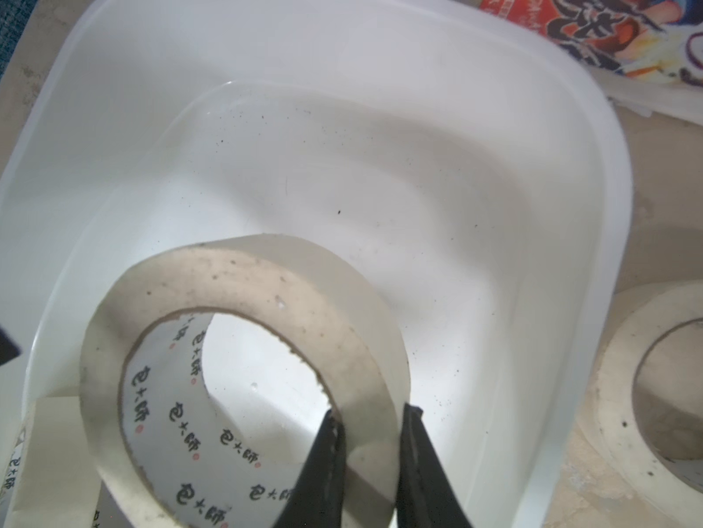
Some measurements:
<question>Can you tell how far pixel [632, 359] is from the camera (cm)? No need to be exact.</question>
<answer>14</answer>
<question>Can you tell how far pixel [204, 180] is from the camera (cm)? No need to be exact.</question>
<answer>27</answer>
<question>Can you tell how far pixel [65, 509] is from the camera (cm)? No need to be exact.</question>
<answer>18</answer>
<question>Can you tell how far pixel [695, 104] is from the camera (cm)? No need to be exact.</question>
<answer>16</answer>
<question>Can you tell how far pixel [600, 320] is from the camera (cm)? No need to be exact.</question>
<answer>10</answer>
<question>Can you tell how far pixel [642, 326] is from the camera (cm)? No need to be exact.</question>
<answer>14</answer>
